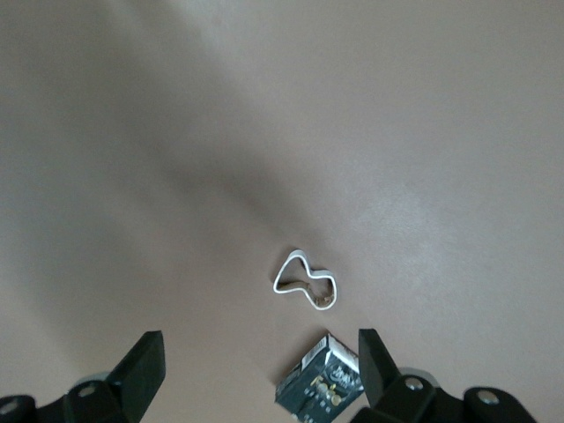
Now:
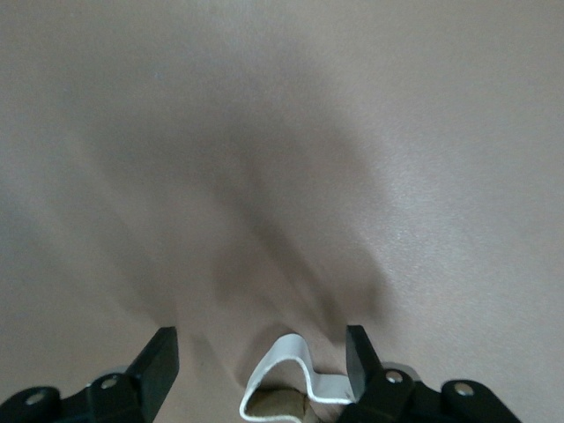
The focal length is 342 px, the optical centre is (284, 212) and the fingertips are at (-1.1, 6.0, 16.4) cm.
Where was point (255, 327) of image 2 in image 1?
[277, 248]
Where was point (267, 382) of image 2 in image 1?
[286, 278]
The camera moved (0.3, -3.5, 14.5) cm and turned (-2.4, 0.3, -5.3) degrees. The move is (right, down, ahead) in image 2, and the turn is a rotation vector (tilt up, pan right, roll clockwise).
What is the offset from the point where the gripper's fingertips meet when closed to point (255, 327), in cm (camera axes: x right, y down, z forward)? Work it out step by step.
In image 1: (277, 248)
Lens distortion: small
Without the rotation = (277, 248) rotated by (2.4, -0.3, 5.3) degrees = (273, 233)
Disparity in y = 233 - 327 = -94 px
Pixels from centre = 233 - 212 = 21 px
Depth = (focal length × move down - pixels from centre × move ahead) / disparity = (342 × (-3.5) - 21 × 14.5) / (-94) = (-1197 - 304.5) / (-94) = -1501.5 / (-94) = 16.0 cm
Right of the camera = (x - centre x) × depth / focal length = (255 - 284) × 16.0 / 342 = -1.4 cm
Down from the camera = (y - centre y) × depth / focal length = (327 - 212) × 16.0 / 342 = 5.4 cm
From the fingertips = (right, down, depth) - fingertips = (-1.4, 5.4, 16.0) - (-1.1, 6.0, 16.4) = (-0.3, -0.6, -0.4) cm
Would closing now pinch that exact spot? yes
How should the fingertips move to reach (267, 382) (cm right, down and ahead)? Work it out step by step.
In image 1: (286, 278)
Lens distortion: small
Without the rotation = (286, 278) rotated by (2.4, -0.3, 5.3) degrees = (279, 263)
Disparity in y = 263 - 382 = -119 px
Pixels from centre = 263 - 212 = 51 px
Depth = (focal length × move down - pixels from centre × move ahead) / disparity = (342 × (-3.5) - 51 × 14.5) / (-119) = (-1197 - 739.5) / (-119) = -1936.5 / (-119) = 16.3 cm
Right of the camera = (x - centre x) × depth / focal length = (267 - 284) × 16.3 / 342 = -0.8 cm
Down from the camera = (y - centre y) × depth / focal length = (382 - 212) × 16.3 / 342 = 8.1 cm
From the fingertips = (right, down, depth) - fingertips = (-0.8, 8.1, 16.3) - (-1.1, 6.0, 16.4) = (0.3, 2.1, -0.1) cm
Would closing now pinch that exact spot? no
